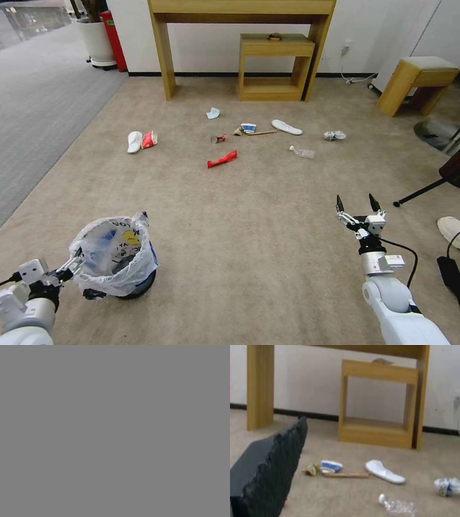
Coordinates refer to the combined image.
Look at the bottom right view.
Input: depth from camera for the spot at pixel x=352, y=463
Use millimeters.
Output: 1326 millimeters.
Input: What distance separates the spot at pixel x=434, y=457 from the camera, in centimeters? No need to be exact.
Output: 149 centimeters.
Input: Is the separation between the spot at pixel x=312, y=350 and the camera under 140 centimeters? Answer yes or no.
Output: No.
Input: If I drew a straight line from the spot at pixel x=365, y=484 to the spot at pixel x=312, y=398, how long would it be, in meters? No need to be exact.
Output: 1.39 meters.
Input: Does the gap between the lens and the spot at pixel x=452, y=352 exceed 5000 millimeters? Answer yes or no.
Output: No.
